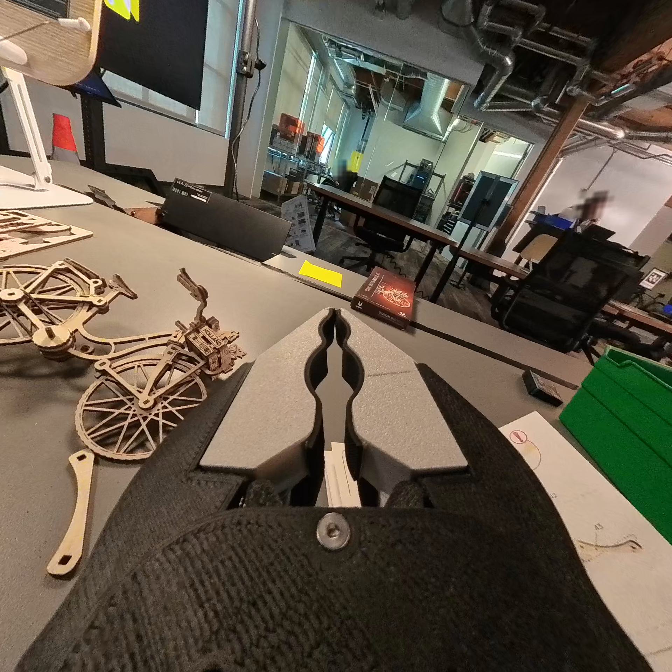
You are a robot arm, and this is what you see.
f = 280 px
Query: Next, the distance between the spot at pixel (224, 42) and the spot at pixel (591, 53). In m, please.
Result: Around 4.56 m.
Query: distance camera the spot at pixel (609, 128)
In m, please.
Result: Around 3.83 m.
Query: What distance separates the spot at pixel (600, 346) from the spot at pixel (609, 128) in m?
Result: Around 3.00 m.
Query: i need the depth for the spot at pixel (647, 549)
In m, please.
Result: Around 0.13 m.
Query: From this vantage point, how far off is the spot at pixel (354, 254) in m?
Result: Around 3.79 m.
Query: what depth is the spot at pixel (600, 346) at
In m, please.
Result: Around 3.49 m.
